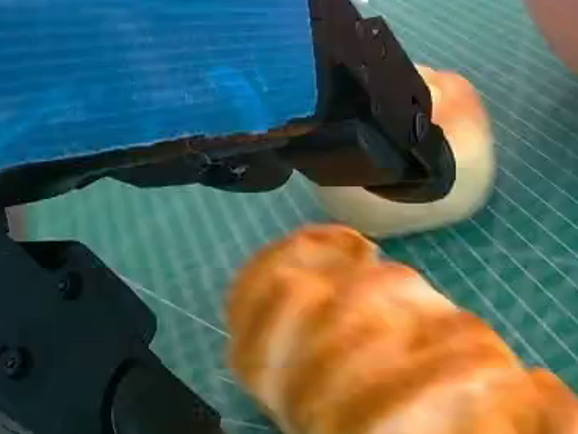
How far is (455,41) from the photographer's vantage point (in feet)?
1.215

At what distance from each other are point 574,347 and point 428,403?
0.079 metres

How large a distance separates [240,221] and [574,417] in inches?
6.97

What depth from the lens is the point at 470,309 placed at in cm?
21.1

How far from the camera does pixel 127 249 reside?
28.8 cm

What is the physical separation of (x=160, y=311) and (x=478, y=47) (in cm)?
23.9

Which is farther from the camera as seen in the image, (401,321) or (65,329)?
(401,321)

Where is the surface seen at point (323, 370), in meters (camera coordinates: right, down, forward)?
(0.009, 0.038, 0.152)

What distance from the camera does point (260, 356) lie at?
16.7 cm

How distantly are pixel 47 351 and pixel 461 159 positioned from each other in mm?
183

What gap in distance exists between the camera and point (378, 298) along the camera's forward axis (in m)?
0.161

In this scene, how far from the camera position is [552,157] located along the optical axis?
0.263 meters

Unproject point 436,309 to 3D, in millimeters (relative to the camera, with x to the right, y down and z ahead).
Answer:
(38, 24, 158)

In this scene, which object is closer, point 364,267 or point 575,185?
point 364,267

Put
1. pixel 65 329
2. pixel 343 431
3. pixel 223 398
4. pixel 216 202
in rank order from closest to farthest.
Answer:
1. pixel 65 329
2. pixel 343 431
3. pixel 223 398
4. pixel 216 202

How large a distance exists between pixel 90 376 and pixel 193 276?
0.180 m

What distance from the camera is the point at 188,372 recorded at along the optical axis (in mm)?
222

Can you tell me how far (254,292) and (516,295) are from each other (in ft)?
0.314

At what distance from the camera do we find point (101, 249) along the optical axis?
293 mm

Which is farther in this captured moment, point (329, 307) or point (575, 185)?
point (575, 185)

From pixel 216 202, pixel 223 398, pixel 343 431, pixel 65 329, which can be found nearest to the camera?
pixel 65 329

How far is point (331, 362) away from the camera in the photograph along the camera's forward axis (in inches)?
5.96

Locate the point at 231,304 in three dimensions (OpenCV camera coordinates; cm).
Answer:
(-1.7, 2.6, 18.2)
